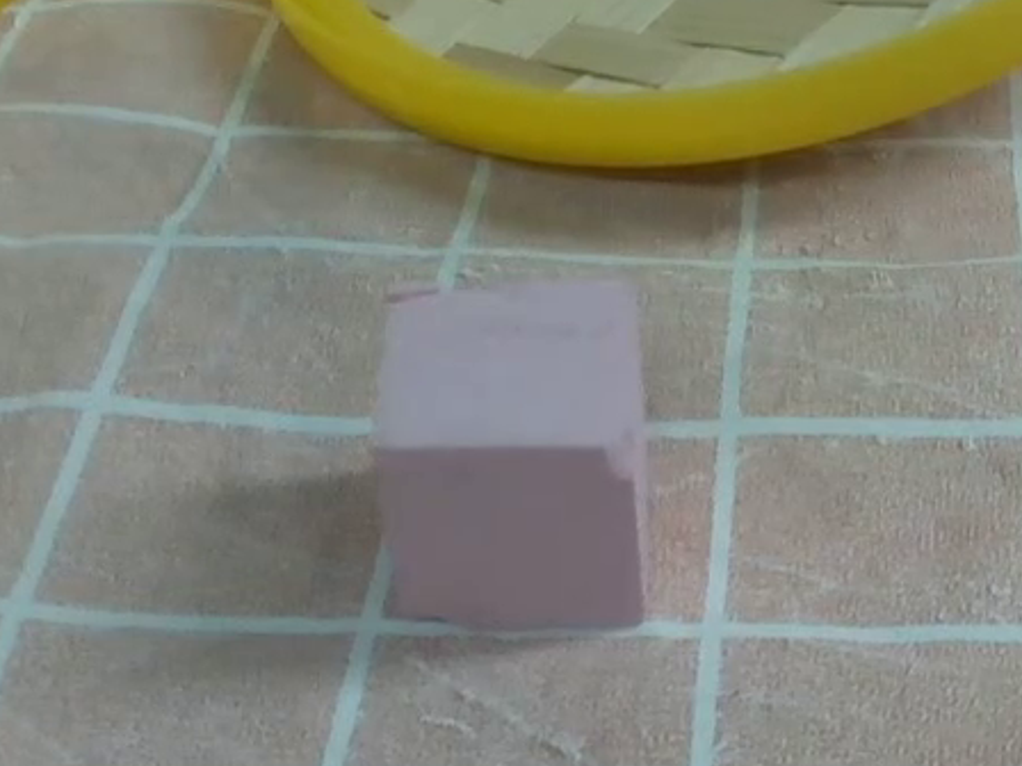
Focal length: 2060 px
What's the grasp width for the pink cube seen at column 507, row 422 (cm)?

Best guess: 3 centimeters.

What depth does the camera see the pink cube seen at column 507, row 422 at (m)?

I'd estimate 0.27 meters.

